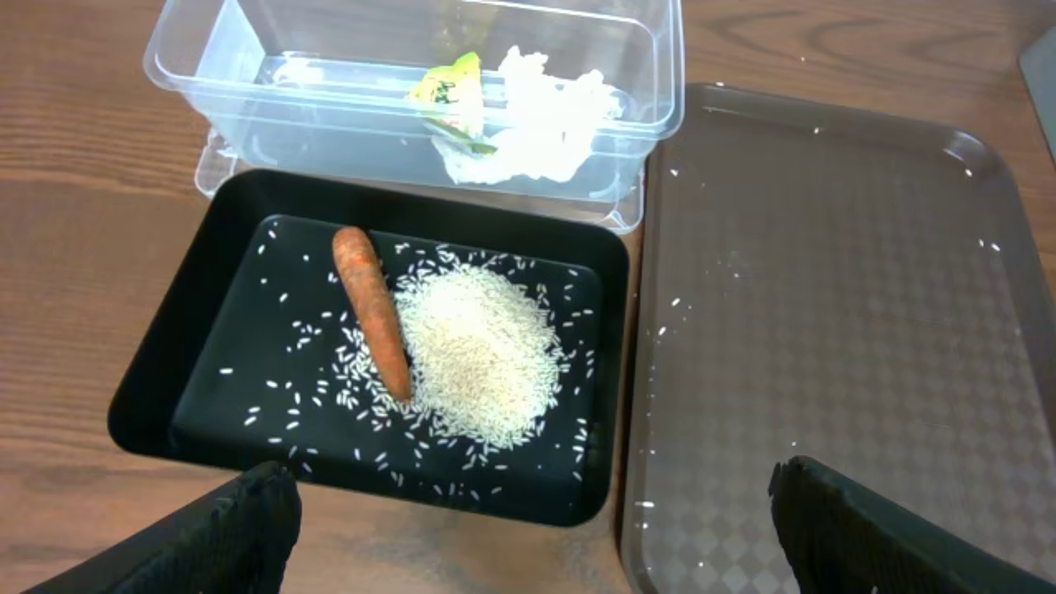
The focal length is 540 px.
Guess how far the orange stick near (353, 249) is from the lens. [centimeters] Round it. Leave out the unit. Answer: 34
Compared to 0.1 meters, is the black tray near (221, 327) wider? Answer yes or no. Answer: Yes
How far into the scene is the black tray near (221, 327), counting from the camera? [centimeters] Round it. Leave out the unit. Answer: 34
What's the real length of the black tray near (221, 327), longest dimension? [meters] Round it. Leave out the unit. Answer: 0.27
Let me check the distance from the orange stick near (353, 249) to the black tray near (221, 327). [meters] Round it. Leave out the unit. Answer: 0.10
